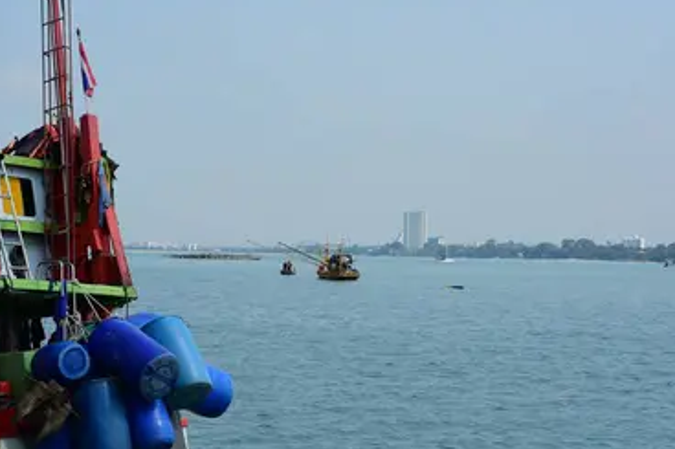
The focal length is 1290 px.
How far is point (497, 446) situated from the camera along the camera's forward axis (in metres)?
26.5

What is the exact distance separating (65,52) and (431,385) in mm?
22410

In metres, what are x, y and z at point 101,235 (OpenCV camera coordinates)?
(-3.26, 0.15, 17.81)

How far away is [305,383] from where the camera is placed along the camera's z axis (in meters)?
38.0

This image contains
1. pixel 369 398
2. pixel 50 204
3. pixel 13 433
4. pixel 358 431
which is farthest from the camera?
pixel 369 398

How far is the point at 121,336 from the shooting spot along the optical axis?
1558 cm

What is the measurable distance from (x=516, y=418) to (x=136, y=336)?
17126mm

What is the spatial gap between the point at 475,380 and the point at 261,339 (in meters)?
17.6

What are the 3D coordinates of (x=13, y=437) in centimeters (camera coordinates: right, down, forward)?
(-387, 254, 1529)

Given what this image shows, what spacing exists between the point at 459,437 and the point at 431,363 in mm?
18105

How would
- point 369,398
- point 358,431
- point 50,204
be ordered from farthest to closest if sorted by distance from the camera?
point 369,398, point 358,431, point 50,204

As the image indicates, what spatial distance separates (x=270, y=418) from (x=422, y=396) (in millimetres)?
6540

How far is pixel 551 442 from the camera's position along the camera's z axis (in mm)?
27078

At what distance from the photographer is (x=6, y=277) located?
16.2m

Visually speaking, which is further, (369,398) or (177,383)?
(369,398)

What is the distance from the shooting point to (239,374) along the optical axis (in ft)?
131

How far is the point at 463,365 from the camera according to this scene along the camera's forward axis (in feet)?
148

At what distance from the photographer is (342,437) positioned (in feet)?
89.9

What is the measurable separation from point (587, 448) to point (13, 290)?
14185 millimetres

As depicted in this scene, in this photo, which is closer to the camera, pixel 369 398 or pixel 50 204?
pixel 50 204

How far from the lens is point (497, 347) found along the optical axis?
54.4 m

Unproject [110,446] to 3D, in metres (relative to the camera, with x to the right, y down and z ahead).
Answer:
(-2.68, 2.63, 15.17)
